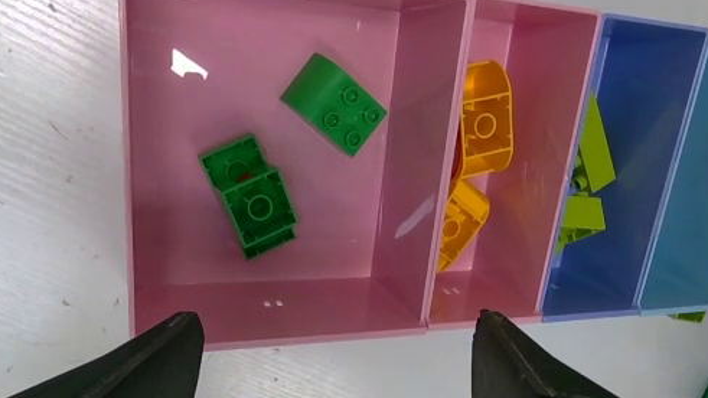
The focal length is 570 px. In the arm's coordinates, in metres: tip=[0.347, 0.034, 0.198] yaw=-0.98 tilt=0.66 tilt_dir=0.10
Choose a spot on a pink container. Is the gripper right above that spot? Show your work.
Pink container: at (218, 35)
Where the gripper would land: (213, 200)
Offset right in the picture ≈ 0.007 m
Offset up in the picture ≈ 0.086 m
Picture right, in the arm's axes = (cos(yaw), sin(yaw)) = (cos(-0.98), sin(-0.98)) = (0.557, -0.830)
Picture up, in the arm's axes = (-sin(yaw), cos(yaw)) = (0.830, 0.557)
Move = offset right × picture right + offset up × picture up = 0.007 × (0.557, -0.830) + 0.086 × (0.830, 0.557) = (0.075, 0.042) m
New position = tip + move = (0.347, 0.034) + (0.075, 0.042) = (0.422, 0.076) m
Length of the move = √(0.075² + 0.042²) = 0.086 m
Lined up (within 0.02 m)? 0.086 ≥ 0.02, so no
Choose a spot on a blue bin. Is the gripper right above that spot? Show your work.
Blue bin: at (648, 65)
Where the gripper would land: (213, 200)
Offset right in the picture ≈ 0.254 m
Offset up in the picture ≈ 0.074 m
Picture right, in the arm's axes = (cos(yaw), sin(yaw)) = (cos(-0.98), sin(-0.98)) = (0.557, -0.830)
Picture up, in the arm's axes = (-sin(yaw), cos(yaw)) = (0.830, 0.557)
Move = offset right × picture right + offset up × picture up = 0.254 × (0.557, -0.830) + 0.074 × (0.830, 0.557) = (0.203, -0.170) m
New position = tip + move = (0.347, 0.034) + (0.203, -0.170) = (0.550, -0.136) m
Length of the move = √(0.203² + (-0.170)²) = 0.265 m
Lined up (within 0.02 m)? 0.265 ≥ 0.02, so no
